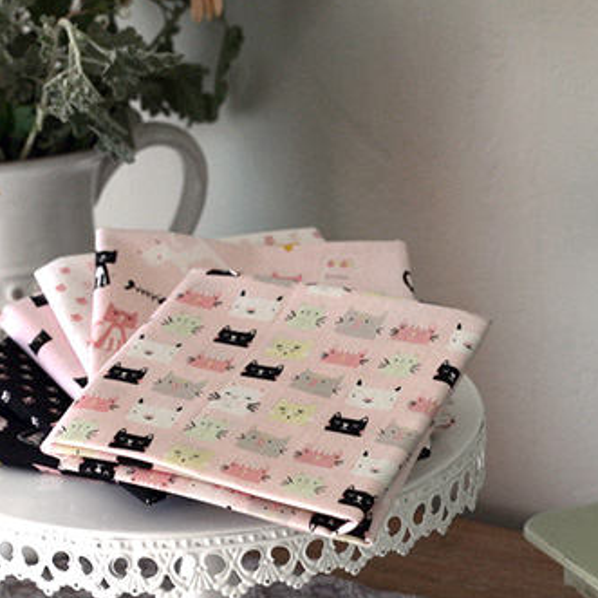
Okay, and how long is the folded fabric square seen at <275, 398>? 17 cm
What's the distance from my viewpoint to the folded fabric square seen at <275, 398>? 107 cm
